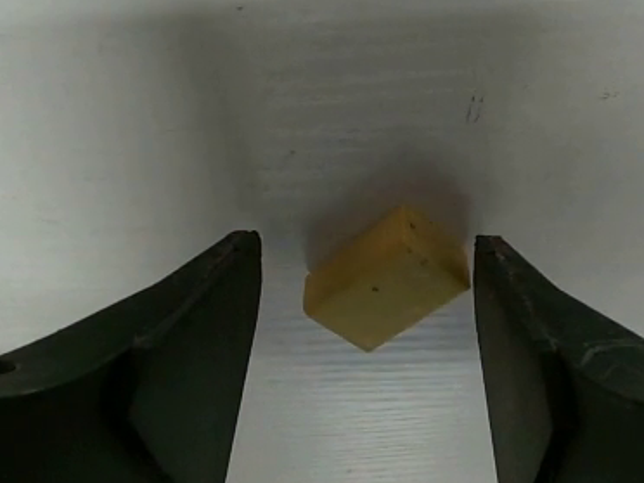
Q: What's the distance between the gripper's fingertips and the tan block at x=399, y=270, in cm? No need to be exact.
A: 1 centimeter
